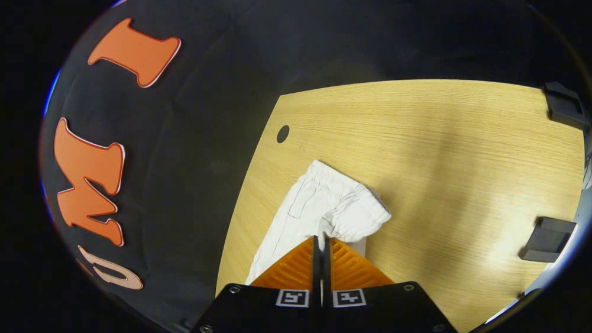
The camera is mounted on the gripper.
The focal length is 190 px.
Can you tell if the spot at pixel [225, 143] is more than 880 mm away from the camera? No
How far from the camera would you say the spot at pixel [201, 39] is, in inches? The spot at pixel [201, 39] sits about 14.3 in away.
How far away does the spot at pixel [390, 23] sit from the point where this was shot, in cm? It's roughly 35.8 cm from the lens.
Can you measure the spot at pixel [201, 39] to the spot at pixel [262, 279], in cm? 59.4 cm or so.
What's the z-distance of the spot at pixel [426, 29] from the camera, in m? 0.327 m from the camera.
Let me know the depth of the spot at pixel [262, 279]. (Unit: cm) Approximately 8.8 cm.
